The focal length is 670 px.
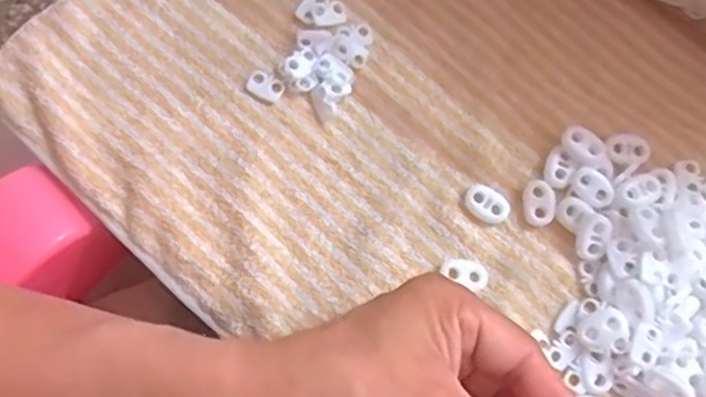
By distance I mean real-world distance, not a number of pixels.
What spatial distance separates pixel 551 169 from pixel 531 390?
0.391 ft

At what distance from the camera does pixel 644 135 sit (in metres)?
0.335

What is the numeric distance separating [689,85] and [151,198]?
0.909 feet

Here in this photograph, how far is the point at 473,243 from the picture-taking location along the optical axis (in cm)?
32.3

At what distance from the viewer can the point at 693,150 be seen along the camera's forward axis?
13.21 inches

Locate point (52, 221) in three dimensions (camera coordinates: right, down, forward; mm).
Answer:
(-166, 13, 369)

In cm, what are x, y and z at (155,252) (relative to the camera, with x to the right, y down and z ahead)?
(-9.5, 2.6, 32.1)

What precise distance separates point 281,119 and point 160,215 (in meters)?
0.076

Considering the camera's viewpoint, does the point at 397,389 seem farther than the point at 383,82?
No

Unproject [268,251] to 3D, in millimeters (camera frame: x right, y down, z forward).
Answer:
(-40, 25, 319)

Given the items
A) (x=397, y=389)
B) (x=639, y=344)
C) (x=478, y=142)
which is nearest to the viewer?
(x=397, y=389)

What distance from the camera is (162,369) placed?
0.781 ft

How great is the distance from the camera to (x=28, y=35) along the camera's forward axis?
0.342m

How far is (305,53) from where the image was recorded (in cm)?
33.7

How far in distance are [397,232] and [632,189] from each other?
11.4cm

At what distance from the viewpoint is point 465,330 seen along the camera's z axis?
0.829 feet

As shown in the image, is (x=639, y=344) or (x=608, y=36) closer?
(x=639, y=344)

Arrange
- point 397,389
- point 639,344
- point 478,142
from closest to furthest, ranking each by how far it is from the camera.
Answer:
point 397,389 → point 639,344 → point 478,142

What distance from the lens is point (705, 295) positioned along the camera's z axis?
306 millimetres

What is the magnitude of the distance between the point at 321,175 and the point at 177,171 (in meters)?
0.071

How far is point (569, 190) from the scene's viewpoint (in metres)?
0.326

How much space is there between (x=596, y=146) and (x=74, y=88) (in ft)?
0.859
